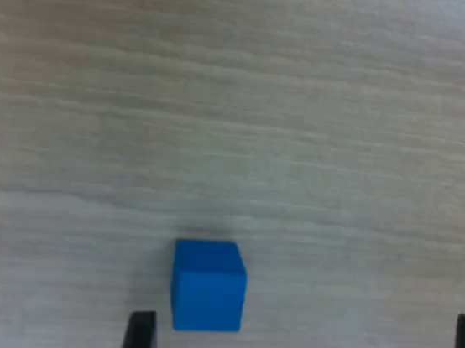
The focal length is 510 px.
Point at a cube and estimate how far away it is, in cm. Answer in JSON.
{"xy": [208, 285], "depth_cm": 18.9}
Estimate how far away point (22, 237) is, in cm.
20.6
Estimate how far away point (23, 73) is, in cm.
18.7
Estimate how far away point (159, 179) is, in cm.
20.4
